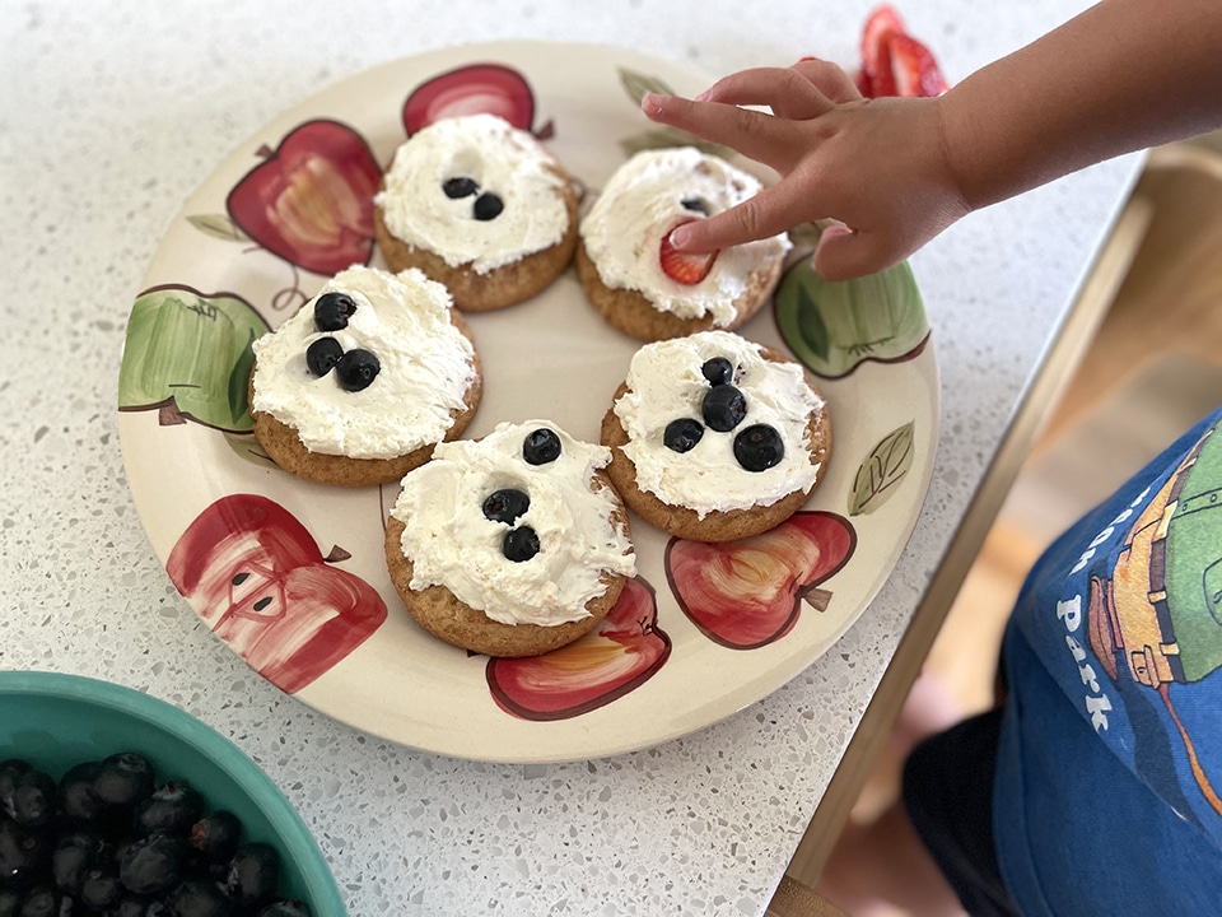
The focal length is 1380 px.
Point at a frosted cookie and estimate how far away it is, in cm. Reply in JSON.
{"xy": [511, 540], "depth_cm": 43.8}
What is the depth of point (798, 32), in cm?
58.1
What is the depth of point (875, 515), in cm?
45.4
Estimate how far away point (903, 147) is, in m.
0.402
